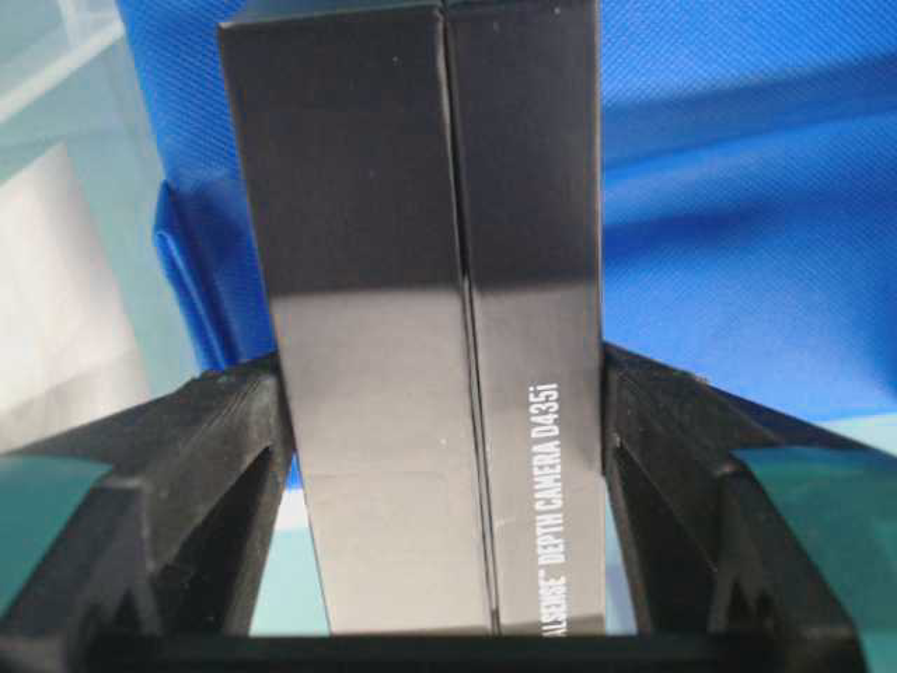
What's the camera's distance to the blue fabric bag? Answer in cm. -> about 22.6 cm
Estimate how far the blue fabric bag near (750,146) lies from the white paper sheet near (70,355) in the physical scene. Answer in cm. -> about 16.8 cm
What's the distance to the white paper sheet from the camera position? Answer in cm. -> about 15.4 cm
